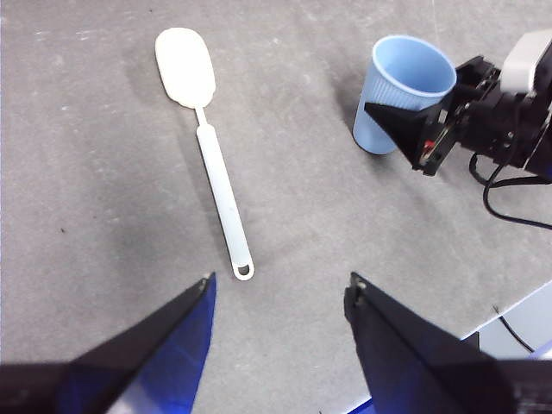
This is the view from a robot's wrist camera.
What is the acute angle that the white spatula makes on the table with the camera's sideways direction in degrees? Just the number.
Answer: 70
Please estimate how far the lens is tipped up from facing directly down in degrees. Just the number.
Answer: 28
